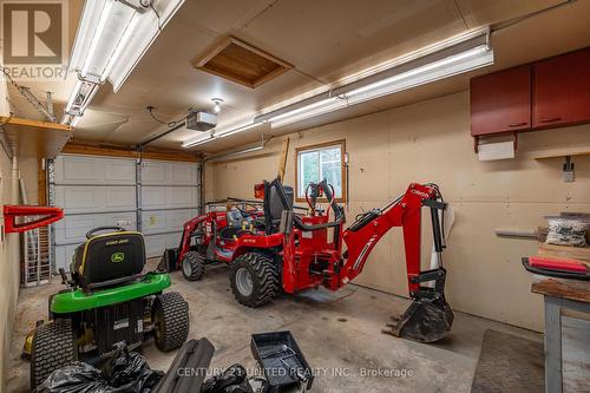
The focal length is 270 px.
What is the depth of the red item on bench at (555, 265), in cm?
147.6
